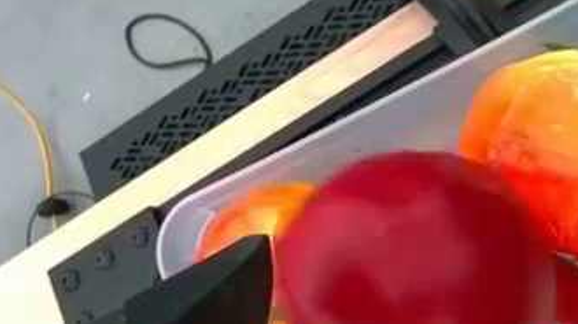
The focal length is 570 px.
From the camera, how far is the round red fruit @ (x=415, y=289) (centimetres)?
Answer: Approx. 11 cm.
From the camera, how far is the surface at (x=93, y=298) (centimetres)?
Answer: Approx. 26 cm.
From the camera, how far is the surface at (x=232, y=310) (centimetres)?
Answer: Approx. 9 cm.
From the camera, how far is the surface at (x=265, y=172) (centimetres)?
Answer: Approx. 19 cm.
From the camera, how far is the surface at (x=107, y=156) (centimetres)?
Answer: Approx. 65 cm.
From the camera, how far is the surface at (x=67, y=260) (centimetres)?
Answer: Approx. 27 cm.
